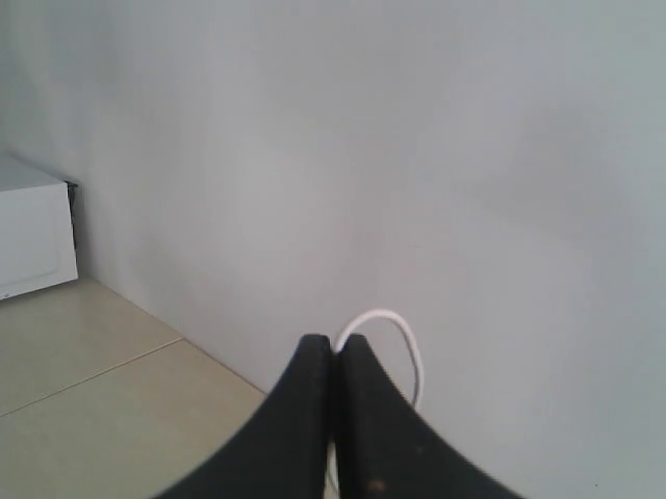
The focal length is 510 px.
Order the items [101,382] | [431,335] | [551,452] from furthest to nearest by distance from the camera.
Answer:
[101,382] → [431,335] → [551,452]

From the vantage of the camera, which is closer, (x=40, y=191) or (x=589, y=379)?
(x=589, y=379)

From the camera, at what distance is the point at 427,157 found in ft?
1.882

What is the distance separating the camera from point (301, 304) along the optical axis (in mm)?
783

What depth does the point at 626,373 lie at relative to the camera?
1.581 feet

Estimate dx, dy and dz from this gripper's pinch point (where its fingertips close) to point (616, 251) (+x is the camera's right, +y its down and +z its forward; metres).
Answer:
(0.256, -0.012, 0.343)

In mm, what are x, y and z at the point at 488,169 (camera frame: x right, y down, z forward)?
(161, -61, 527)

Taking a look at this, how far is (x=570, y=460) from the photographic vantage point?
1.776 ft

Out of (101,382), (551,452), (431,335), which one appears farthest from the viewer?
(101,382)

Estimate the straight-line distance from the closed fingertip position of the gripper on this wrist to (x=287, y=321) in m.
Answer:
0.710

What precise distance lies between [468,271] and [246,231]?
1.298 feet

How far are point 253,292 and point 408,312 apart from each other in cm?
31.6

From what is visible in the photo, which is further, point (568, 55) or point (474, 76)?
point (474, 76)

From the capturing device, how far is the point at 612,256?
0.467 m

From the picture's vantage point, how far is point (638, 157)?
0.435 meters

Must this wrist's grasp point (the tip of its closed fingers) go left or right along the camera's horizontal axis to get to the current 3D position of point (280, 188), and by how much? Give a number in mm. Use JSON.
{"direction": "left", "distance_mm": 75}

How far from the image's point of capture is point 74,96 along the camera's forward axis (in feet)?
3.749

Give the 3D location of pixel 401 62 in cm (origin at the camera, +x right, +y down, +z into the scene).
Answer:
(7.7, -18.3, 56.7)

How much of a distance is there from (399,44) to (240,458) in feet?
1.816

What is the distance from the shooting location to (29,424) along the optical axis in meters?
0.816

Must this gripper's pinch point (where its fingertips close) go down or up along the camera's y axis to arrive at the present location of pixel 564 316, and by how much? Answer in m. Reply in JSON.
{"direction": "down", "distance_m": 0.055}

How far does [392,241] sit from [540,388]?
0.228 meters

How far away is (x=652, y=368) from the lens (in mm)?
465

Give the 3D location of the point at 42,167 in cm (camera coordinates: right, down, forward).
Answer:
(-77.0, -16.3, 137.8)

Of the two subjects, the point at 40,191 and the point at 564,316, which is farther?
the point at 40,191

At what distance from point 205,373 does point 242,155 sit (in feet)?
1.391

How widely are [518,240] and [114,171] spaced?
881 millimetres
